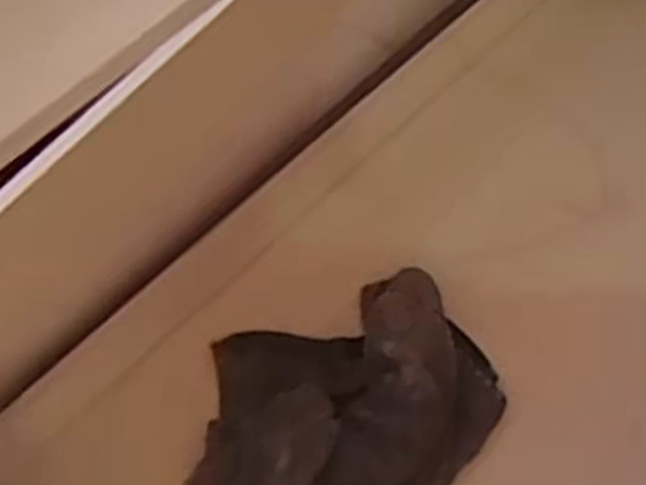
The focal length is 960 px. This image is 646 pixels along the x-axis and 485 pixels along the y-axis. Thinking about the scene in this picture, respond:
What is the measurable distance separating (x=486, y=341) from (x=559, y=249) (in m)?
0.107

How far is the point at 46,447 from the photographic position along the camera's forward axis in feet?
2.325

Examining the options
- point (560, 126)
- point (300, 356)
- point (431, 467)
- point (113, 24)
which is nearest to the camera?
point (113, 24)

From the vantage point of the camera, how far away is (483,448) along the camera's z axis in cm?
68.4

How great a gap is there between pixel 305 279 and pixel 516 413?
0.638 ft

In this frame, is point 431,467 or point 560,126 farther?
point 560,126

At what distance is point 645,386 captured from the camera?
2.307 ft

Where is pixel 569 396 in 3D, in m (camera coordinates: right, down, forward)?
(0.183, 0.114, 0.703)

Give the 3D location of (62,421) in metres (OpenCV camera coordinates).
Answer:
(-0.188, 0.131, 0.719)

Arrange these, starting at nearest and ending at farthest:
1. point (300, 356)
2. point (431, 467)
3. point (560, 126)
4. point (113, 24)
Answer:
point (113, 24)
point (431, 467)
point (300, 356)
point (560, 126)

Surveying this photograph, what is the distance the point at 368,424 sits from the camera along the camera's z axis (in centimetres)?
66.4

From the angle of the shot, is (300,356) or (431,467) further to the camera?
(300,356)

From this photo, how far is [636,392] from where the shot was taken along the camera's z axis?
2.303 ft

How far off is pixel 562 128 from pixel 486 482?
0.325m

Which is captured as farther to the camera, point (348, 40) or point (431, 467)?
point (348, 40)

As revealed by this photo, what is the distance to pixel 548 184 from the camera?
81.2 cm

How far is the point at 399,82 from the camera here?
32.96 inches

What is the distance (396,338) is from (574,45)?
1.100 ft

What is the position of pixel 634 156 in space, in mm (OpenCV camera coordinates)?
(270, -74, 818)

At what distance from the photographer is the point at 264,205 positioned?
78.9 cm

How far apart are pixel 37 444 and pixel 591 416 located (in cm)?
40.1

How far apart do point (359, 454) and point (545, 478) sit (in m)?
0.137

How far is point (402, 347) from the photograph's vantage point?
702 mm
